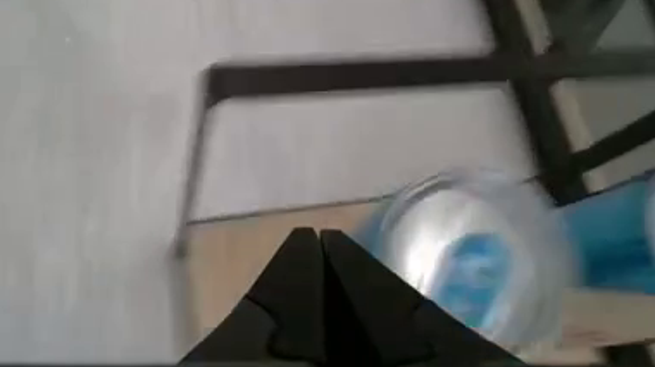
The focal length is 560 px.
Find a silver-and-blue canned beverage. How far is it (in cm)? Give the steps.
Location: (467, 235)
Endpoints: (406, 189), (561, 298)
Span in pixels = sqrt((561 - 406)**2 + (298 - 189)**2) = 189 px
Real span ~ 4.8 cm
Depth = focal length * real span / span in pixels = 560 * 4.8 / 189 = 14.2 cm
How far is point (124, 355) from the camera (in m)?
0.284
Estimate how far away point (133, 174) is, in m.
0.322
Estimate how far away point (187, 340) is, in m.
0.292
